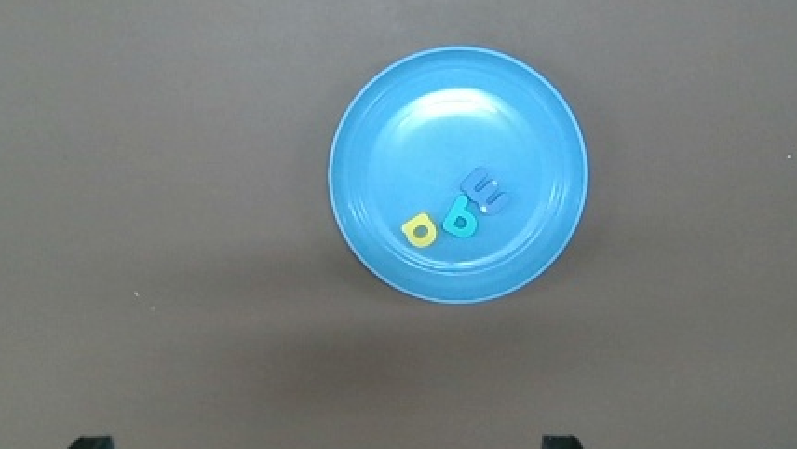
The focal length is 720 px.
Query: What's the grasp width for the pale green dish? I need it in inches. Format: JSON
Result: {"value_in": null}
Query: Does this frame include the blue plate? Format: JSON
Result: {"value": true}
